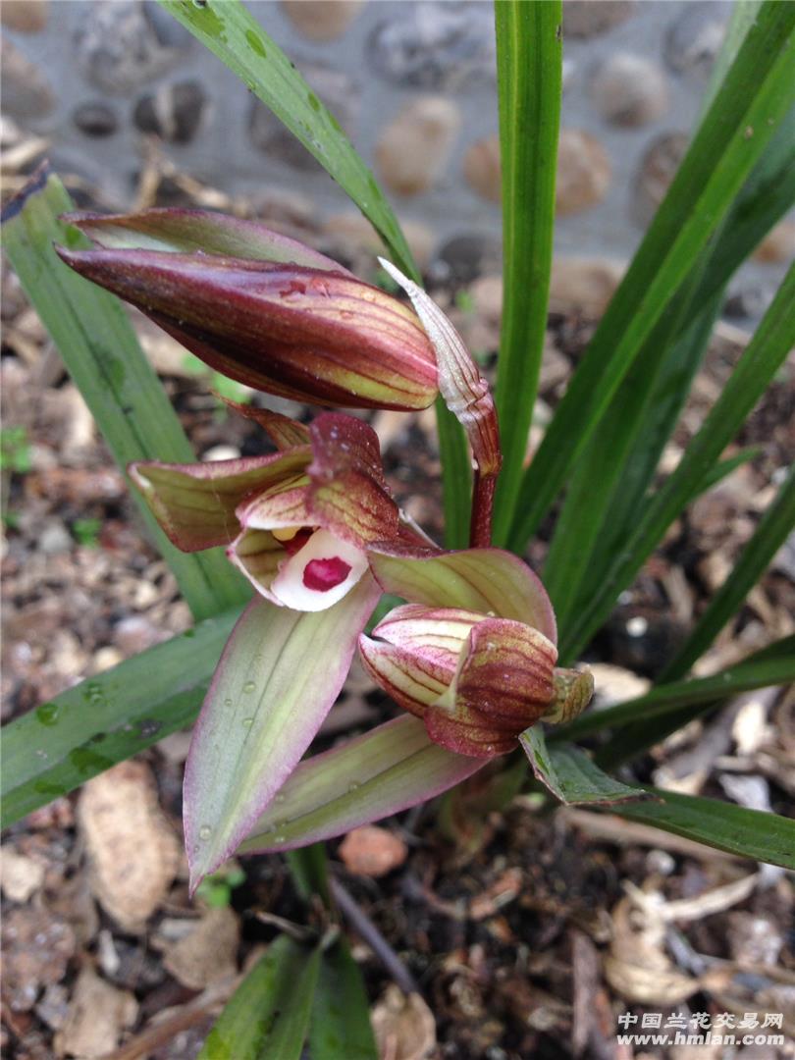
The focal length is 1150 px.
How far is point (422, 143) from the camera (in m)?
0.43
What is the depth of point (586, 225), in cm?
44.6
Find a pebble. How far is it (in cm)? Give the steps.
Position in the image: (418, 144)
Edges: (392, 189), (445, 98)
Span in pixels = sqrt((445 - 392)^2 + (189 - 98)^2) = 105 px
Actual span ≈ 4.0 cm
Distance from the camera = focal length * actual span / span in pixels = 1150 * 4.0 / 105 = 43.8 cm
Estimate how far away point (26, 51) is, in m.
0.44
